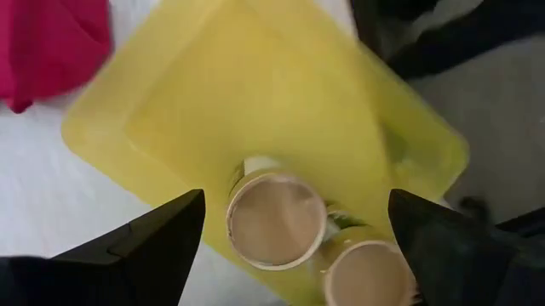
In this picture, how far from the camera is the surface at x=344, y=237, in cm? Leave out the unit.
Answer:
17.8
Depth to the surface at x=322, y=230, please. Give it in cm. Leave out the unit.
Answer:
16.3
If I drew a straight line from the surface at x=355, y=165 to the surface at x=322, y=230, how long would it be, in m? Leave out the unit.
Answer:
0.139
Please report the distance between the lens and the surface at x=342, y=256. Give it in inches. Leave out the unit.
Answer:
6.5
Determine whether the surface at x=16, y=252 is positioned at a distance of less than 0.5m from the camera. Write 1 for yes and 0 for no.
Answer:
1
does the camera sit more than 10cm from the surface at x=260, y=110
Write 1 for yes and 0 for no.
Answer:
1
